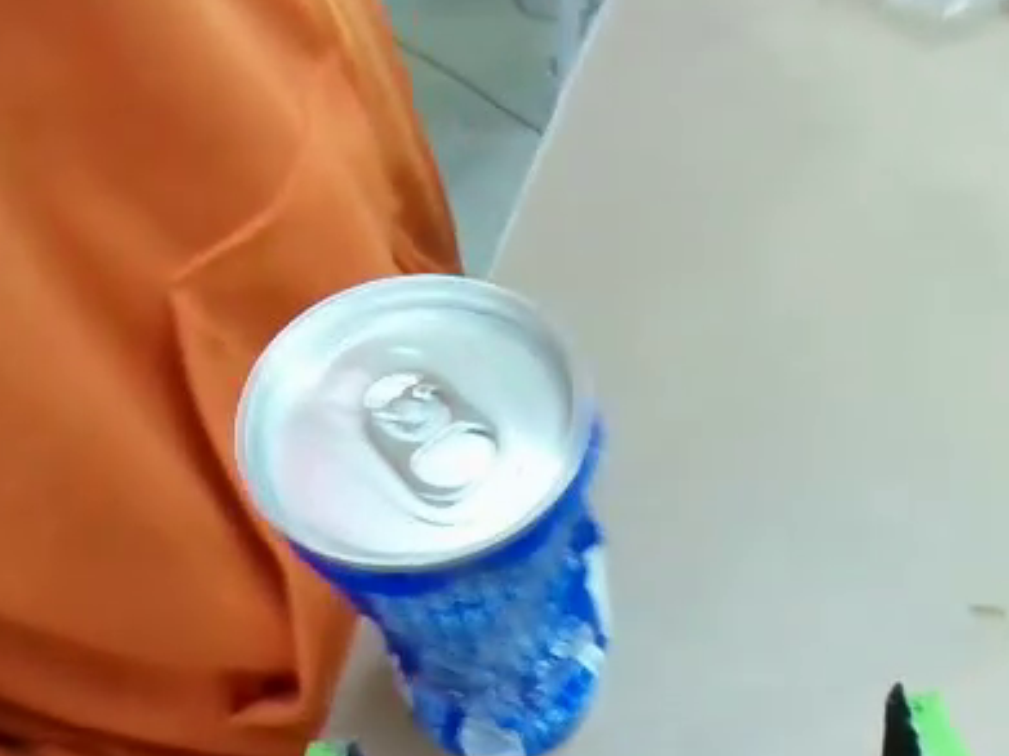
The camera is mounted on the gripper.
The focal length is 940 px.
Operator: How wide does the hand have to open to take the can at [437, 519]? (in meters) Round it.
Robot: 0.04 m
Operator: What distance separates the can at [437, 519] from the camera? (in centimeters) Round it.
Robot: 13 cm
